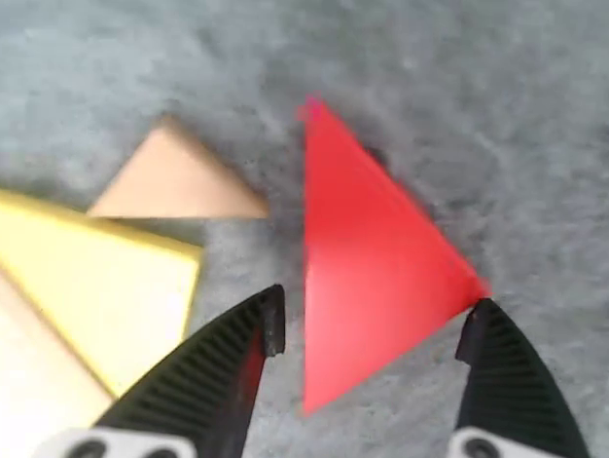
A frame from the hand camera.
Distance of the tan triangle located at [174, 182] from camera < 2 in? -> no
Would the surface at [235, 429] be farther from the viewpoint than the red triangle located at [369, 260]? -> no
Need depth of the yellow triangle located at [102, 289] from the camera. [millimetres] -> Roughly 133 mm.
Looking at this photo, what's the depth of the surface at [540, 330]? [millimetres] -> About 132 mm from the camera.
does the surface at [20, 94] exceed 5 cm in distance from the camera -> yes
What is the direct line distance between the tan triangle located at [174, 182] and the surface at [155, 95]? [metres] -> About 0.023 m, straight-line.
